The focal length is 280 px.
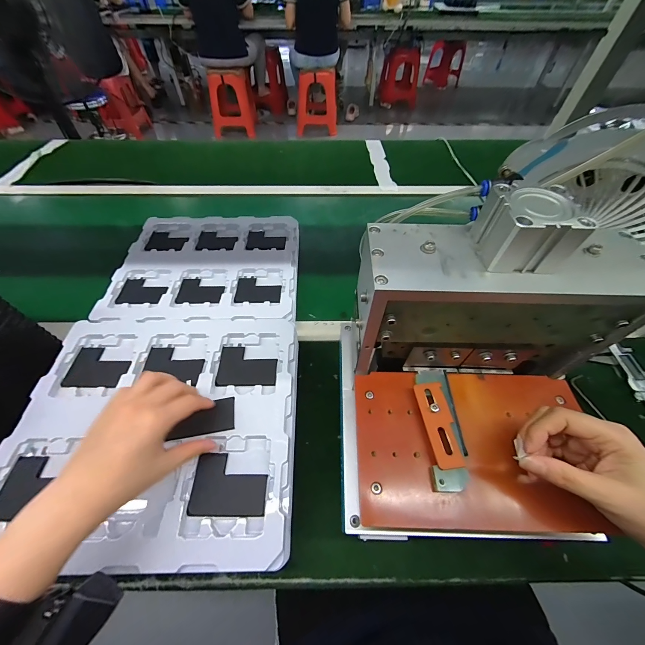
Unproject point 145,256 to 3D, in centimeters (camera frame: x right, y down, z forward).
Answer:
(-33.6, -12.4, 53.3)

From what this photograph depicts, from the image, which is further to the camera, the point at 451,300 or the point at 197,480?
the point at 197,480

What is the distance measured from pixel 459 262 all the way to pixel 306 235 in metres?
0.454

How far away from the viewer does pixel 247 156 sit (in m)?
0.917

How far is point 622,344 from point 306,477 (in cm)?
56.9

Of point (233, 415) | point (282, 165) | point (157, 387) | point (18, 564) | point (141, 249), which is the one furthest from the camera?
point (282, 165)

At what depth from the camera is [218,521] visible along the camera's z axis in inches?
11.03

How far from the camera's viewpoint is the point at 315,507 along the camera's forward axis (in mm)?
338

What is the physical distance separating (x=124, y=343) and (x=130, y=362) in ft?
0.152

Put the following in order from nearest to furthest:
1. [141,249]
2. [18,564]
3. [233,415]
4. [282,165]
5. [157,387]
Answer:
[18,564]
[157,387]
[233,415]
[141,249]
[282,165]

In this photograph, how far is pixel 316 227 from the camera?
0.639 meters

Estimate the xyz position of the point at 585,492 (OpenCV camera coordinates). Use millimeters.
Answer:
(191, 124, 205)

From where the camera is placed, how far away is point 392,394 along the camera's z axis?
29.7 cm

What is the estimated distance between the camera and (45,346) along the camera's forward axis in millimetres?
427

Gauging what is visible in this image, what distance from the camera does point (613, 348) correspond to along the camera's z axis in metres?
0.476

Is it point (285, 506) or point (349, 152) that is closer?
point (285, 506)

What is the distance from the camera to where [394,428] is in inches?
11.10

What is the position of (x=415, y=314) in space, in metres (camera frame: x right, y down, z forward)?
(0.077, -0.007, 0.233)

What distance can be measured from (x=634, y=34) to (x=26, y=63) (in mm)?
1485

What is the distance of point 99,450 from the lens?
227 mm

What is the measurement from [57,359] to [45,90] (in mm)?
1063

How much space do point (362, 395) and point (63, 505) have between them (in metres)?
0.254
